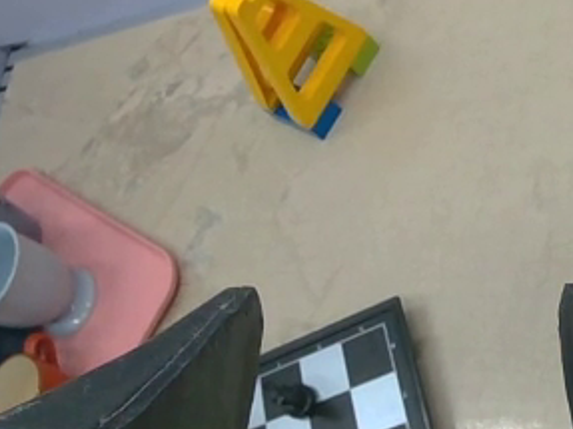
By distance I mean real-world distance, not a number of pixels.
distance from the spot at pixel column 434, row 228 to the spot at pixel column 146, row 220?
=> About 29.9 cm.
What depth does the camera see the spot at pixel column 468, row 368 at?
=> Approximately 51.9 cm.
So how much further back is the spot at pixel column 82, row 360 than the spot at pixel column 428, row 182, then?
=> The gap is 13.0 cm.
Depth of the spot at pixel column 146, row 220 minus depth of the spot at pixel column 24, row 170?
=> Approximately -13.0 cm.
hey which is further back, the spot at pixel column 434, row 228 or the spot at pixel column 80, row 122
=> I'd go with the spot at pixel column 80, row 122.
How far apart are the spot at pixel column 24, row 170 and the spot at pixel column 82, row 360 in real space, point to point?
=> approx 26.0 cm
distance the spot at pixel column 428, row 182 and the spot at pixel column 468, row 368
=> Best guess: 14.9 cm.
